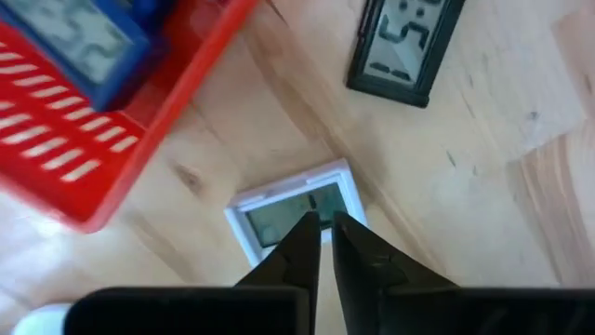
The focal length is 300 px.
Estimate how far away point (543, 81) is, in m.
0.129
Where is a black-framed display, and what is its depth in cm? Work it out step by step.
Pixel: (405, 29)
Endpoints: (358, 31), (444, 54)
Size in the image = sqrt((444 - 358)^2 + (54 - 31)^2) = 89 px
Real size ≈ 3.5 cm
Depth = focal length * real size / size in the image = 300 * 3.5 / 89 = 11.8 cm
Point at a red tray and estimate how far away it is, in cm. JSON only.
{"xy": [77, 152], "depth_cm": 11.0}
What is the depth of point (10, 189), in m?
0.091
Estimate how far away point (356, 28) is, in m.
0.124
